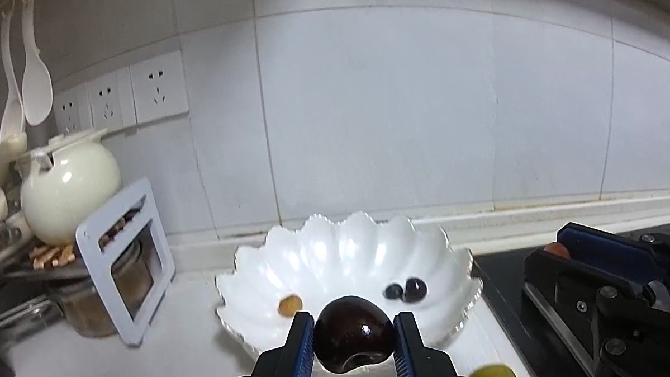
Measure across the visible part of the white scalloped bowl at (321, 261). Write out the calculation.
Physical size ≈ 27.5 cm
Edges: (218, 291), (469, 274)
Size in the image = √((469 - 218)² + (291 - 274)²) = 252 px
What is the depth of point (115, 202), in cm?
33.7
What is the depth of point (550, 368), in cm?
28.7
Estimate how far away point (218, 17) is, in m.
0.364
